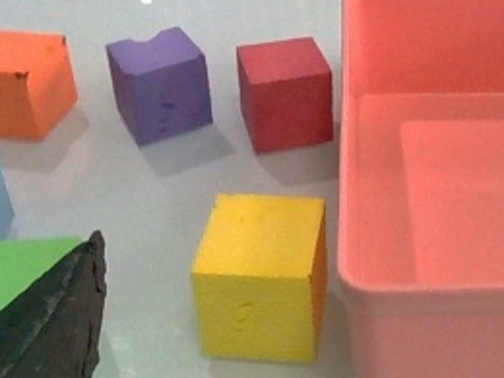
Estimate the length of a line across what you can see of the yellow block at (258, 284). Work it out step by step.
Actual size: about 8.3 cm
Edges: (254, 357), (263, 197)
Apparent size = sqrt((263 - 254)^2 + (357 - 197)^2) = 160 px
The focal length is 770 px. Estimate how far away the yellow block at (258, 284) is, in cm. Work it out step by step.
Depth = focal length * actual size / apparent size = 770 * 8.3 / 160 = 39.9 cm
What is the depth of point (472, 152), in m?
0.562
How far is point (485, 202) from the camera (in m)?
0.513
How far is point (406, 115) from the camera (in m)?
0.604
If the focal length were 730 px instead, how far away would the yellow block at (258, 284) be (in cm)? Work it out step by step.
Depth = focal length * actual size / apparent size = 730 * 8.3 / 160 = 37.9 cm
